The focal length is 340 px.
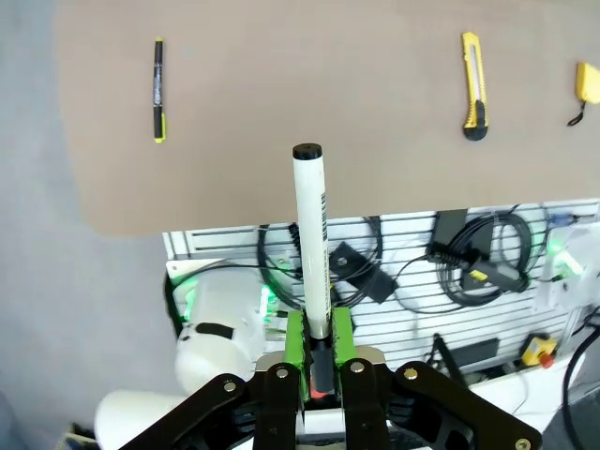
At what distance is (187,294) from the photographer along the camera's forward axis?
0.629m

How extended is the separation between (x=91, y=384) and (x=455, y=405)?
8.361 feet

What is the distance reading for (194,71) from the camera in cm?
37.3

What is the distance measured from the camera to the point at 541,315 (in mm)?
704

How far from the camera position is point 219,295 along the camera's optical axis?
21.66 inches

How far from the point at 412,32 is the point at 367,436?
42.4cm

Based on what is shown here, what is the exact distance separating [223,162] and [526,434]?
1.350 ft

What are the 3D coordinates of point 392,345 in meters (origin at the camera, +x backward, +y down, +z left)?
(-0.724, 0.268, -0.214)

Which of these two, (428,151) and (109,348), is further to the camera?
(109,348)

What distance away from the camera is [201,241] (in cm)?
61.3

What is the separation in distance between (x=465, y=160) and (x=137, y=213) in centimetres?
46.0

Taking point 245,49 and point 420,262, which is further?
point 420,262

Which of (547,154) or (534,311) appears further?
(534,311)

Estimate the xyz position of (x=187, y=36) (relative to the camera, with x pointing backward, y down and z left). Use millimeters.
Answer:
(-355, -235, 136)

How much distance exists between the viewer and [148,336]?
1.663 metres

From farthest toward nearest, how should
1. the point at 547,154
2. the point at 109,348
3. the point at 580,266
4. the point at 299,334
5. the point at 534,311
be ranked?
the point at 109,348 → the point at 534,311 → the point at 580,266 → the point at 547,154 → the point at 299,334

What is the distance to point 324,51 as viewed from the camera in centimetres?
36.6

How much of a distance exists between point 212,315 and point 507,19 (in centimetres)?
61.1

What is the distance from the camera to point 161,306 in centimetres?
157.5

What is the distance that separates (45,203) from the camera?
1.363m

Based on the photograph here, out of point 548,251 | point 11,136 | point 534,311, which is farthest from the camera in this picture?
point 11,136

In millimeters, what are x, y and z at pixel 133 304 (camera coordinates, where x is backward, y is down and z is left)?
(-1580, 393, 848)

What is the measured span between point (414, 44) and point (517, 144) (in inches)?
8.14
